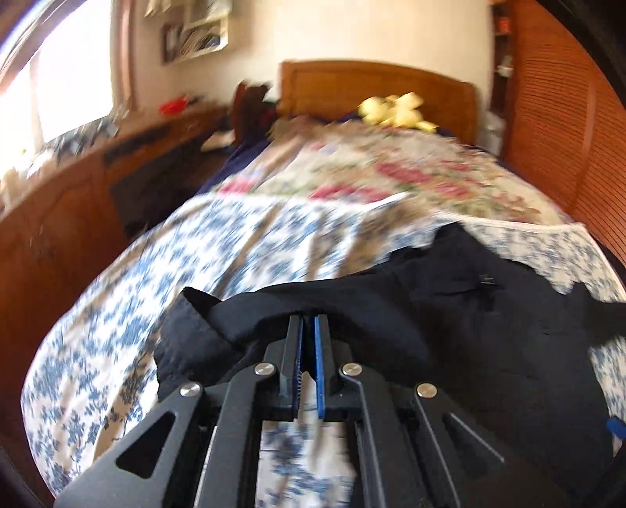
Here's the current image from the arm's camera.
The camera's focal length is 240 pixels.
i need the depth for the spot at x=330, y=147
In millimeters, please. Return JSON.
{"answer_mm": 1001}

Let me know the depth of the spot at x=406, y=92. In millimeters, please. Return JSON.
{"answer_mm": 1277}

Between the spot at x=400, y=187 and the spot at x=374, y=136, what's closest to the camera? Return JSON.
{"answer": "spot at x=400, y=187"}

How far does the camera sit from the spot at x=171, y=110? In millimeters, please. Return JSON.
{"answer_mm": 1158}

